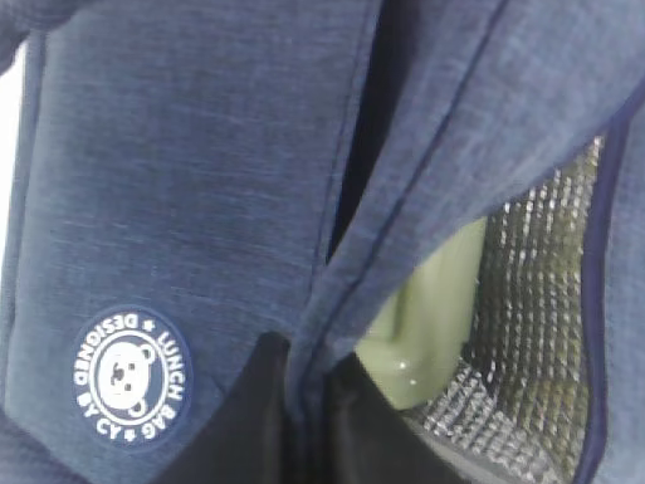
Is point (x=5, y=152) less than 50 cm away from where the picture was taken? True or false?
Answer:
True.
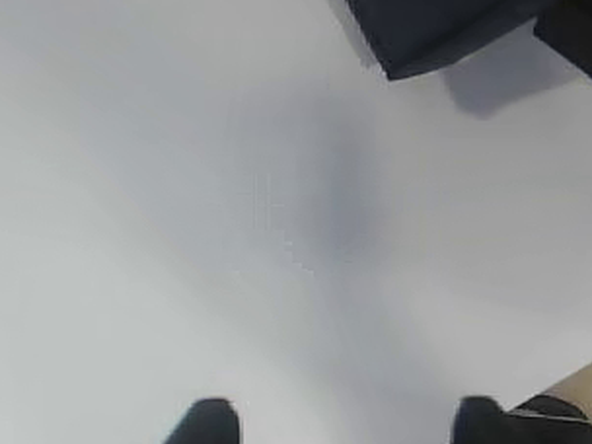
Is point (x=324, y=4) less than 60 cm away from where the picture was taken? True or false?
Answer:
True.
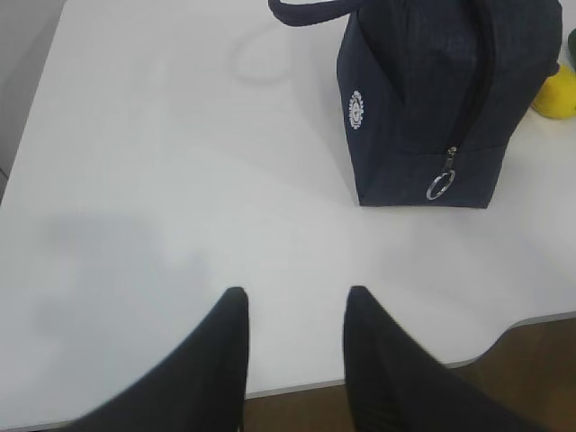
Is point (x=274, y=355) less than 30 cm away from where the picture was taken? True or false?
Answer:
False.
